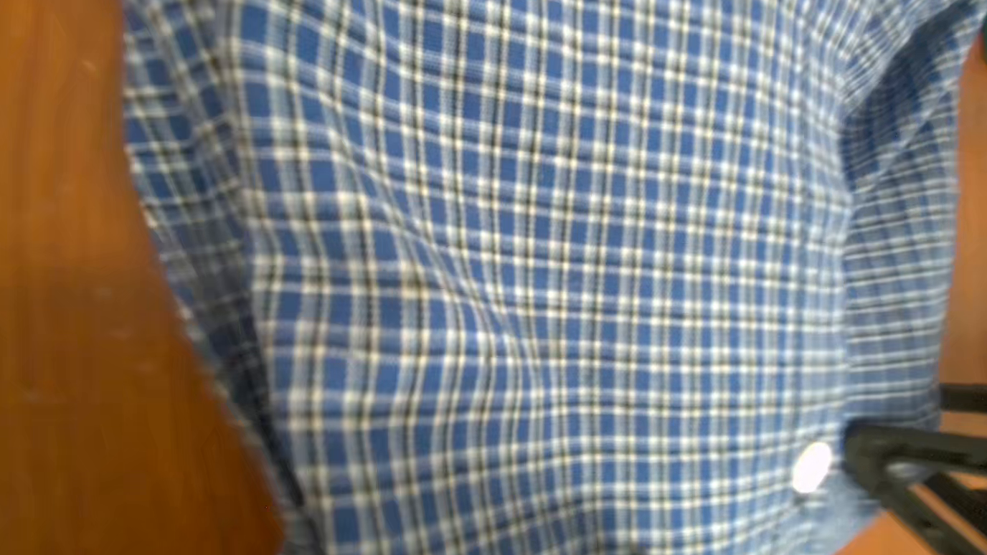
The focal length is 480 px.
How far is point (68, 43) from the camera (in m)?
0.084
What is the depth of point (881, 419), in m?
0.172
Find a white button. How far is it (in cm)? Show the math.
Pixel: (813, 463)
Endpoints: (798, 493), (825, 443)
Size in pixels = √((825 - 798)² + (493 - 443)²) = 57 px
True size ≈ 1.8 cm
Depth = focal length × true size / size in pixels = 480 × 1.8 / 57 = 15.2 cm
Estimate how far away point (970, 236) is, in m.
0.295
